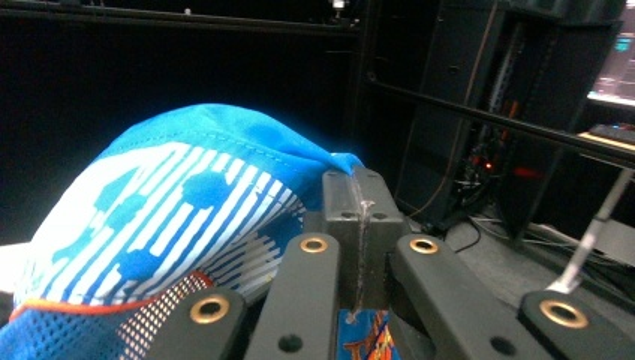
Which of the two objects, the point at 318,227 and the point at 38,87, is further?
the point at 38,87

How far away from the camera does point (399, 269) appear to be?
7.1cm

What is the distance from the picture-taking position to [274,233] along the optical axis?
11.6 cm

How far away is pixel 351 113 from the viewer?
155.6 cm

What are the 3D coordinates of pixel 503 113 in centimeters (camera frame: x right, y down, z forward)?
(107.1, -38.0, 185.5)

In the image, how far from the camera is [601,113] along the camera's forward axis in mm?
1262

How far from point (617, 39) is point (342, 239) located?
1606mm

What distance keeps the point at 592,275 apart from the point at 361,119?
4.469 feet

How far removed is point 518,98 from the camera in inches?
70.83

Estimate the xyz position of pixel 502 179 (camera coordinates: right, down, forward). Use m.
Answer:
(1.077, -0.002, 1.881)

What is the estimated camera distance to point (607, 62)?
1.194 meters

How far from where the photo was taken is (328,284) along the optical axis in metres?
0.061

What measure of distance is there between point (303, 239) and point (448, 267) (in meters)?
0.031

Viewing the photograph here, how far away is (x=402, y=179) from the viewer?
166.6cm

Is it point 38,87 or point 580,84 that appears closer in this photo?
point 38,87

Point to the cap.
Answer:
(158, 218)

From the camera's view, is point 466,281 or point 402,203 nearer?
point 466,281

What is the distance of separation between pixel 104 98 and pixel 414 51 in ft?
4.006
